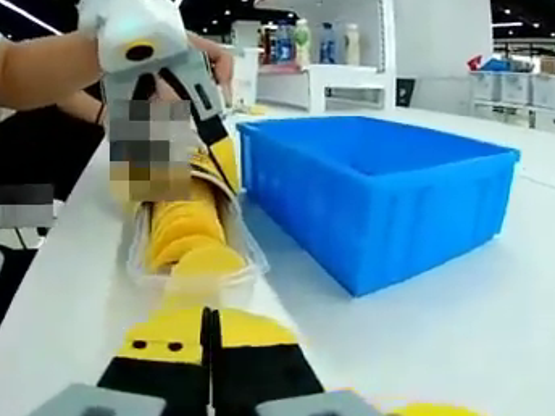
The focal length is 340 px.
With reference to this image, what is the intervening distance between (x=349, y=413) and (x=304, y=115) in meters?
1.047

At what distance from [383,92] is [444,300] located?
3.915 feet

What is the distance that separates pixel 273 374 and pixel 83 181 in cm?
40.4

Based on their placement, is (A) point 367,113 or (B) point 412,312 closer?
(B) point 412,312

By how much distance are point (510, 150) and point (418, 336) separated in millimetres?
164

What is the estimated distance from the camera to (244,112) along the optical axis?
105.8cm

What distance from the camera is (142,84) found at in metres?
0.272

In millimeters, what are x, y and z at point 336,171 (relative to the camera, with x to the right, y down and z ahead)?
(33, -19, 186)

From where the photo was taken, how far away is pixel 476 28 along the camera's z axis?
2533 mm

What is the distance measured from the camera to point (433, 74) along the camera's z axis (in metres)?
2.463

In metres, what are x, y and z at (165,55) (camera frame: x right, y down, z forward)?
(-0.092, -0.126, 0.251)

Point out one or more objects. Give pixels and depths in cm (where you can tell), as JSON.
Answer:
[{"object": "blue box", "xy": [379, 192], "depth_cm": 16.1}, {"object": "tray", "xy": [192, 247]}]

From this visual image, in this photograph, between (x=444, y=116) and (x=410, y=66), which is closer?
(x=444, y=116)

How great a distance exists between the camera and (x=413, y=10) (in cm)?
242.8

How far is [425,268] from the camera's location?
0.211 m

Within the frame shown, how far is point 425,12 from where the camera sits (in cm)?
233.3

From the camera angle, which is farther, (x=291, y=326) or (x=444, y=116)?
(x=444, y=116)

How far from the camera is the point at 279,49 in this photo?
4.317 feet
